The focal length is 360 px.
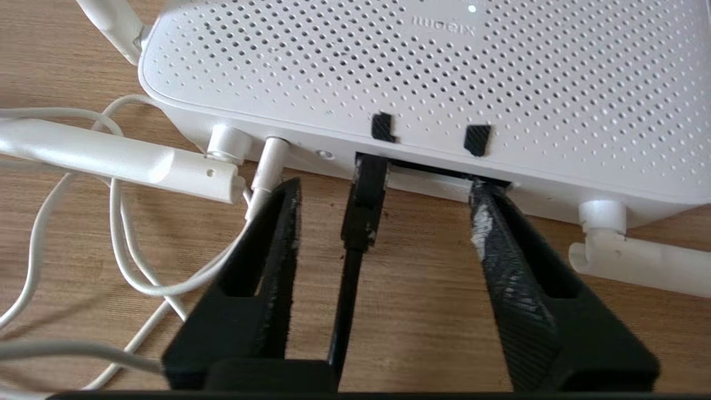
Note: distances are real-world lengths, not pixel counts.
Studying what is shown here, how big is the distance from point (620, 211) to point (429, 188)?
0.062 m

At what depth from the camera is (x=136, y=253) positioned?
5.24 inches

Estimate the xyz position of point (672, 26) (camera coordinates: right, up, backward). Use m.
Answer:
(0.111, 0.062, -0.126)

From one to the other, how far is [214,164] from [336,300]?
64 mm

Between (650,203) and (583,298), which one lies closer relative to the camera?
(583,298)

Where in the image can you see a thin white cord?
[120,245]

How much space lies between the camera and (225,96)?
0.371ft

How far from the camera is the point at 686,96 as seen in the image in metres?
0.119

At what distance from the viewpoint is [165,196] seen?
143mm

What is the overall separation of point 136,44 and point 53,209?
0.072 metres

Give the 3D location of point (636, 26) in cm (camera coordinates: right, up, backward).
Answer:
(9.8, 6.2, -12.5)

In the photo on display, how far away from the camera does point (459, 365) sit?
140mm

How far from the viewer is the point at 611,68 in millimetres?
121

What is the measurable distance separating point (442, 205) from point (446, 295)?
1.42 inches

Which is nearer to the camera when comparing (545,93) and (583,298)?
(583,298)

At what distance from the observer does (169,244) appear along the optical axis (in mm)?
138

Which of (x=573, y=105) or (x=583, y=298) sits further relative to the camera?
(x=573, y=105)

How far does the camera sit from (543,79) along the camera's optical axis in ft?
0.389
